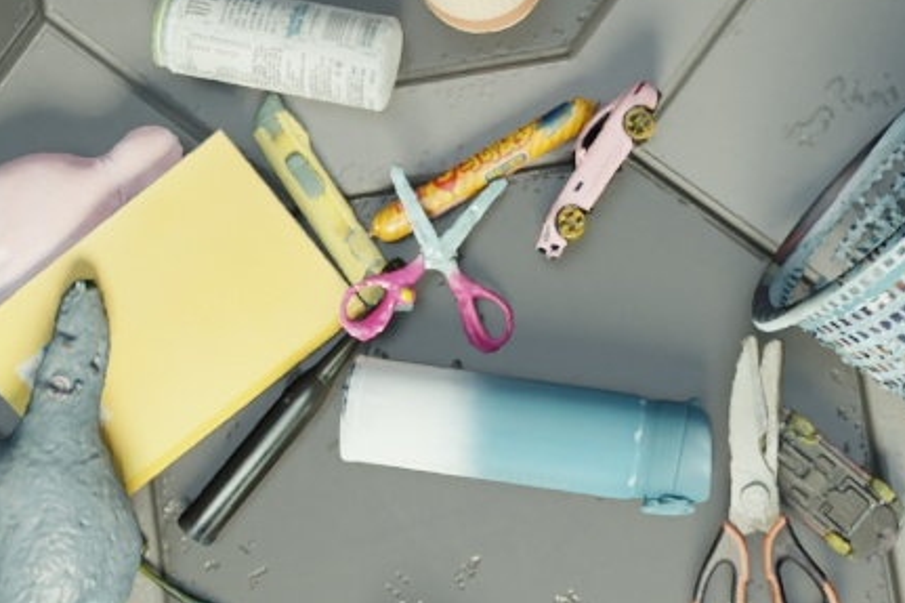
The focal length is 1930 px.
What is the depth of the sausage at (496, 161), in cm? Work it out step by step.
Edges: (371, 234), (595, 105)
True size across the line of sight ≈ 15.9 cm
Size in pixels = √((595 − 371)² + (234 − 105)²) = 258 px
Distance = focal length × true size / size in pixels = 1930 × 15.9 / 258 = 118.9 cm
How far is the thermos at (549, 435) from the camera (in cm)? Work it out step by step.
Edges: (342, 409), (713, 463)
True size across the line of sight ≈ 22.2 cm
Size in pixels = √((713 − 342)² + (463 − 409)²) = 375 px
Distance = focal length × true size / size in pixels = 1930 × 22.2 / 375 = 114.3 cm
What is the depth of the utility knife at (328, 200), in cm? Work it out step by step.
Edges: (260, 101), (368, 275)
True size across the line of sight ≈ 12.7 cm
Size in pixels = √((368 − 260)² + (275 − 101)²) = 205 px
Distance = focal length × true size / size in pixels = 1930 × 12.7 / 205 = 119.6 cm
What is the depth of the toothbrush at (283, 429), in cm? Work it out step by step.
Edges: (353, 337), (187, 538)
True size across the line of sight ≈ 15.9 cm
Size in pixels = √((353 − 187)² + (538 − 337)²) = 261 px
Distance = focal length × true size / size in pixels = 1930 × 15.9 / 261 = 117.6 cm
